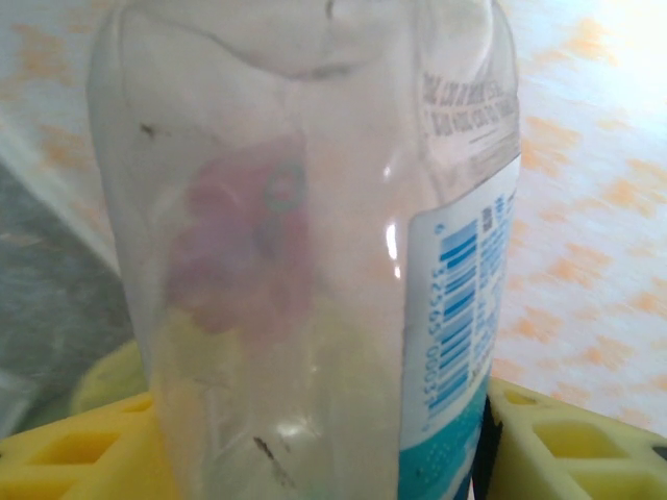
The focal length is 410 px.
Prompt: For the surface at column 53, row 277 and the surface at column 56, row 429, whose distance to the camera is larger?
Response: the surface at column 53, row 277

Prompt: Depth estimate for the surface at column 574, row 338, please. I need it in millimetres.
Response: 477 millimeters

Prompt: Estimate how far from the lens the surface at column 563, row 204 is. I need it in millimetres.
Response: 382 millimeters

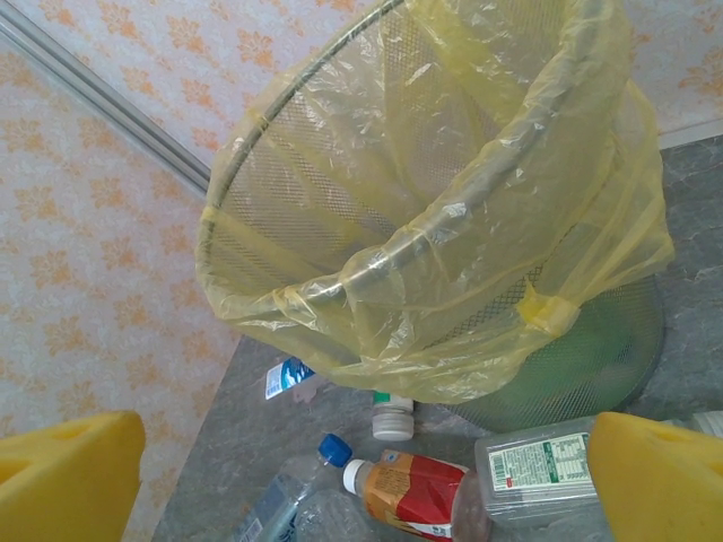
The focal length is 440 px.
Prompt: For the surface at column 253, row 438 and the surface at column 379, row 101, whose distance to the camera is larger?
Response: the surface at column 253, row 438

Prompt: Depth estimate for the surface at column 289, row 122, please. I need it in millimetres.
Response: 352 millimeters

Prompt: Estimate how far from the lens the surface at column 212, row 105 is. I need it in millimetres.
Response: 648 millimeters

